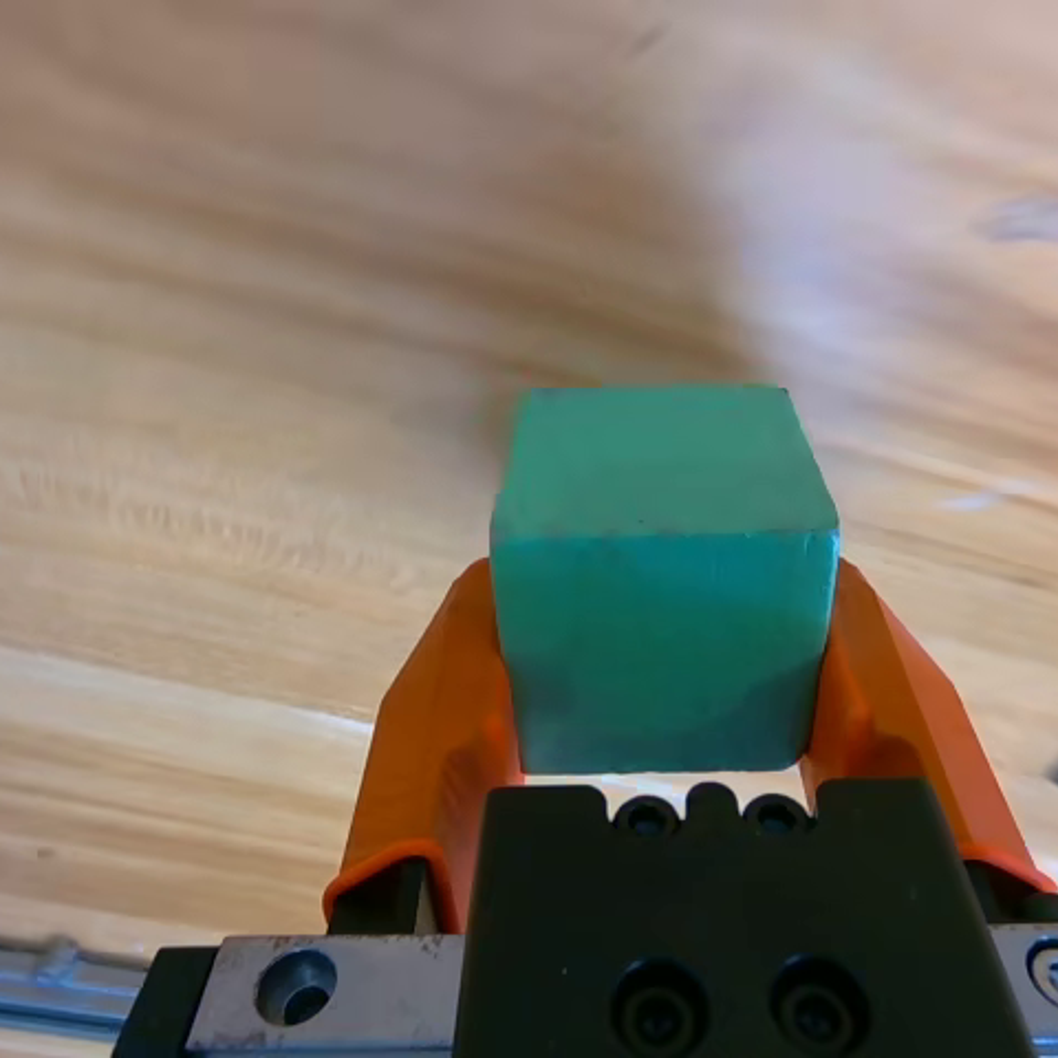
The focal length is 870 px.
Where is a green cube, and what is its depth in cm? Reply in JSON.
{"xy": [662, 534], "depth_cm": 10.0}
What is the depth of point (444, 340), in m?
0.15
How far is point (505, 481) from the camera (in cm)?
11.1
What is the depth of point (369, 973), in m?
0.07
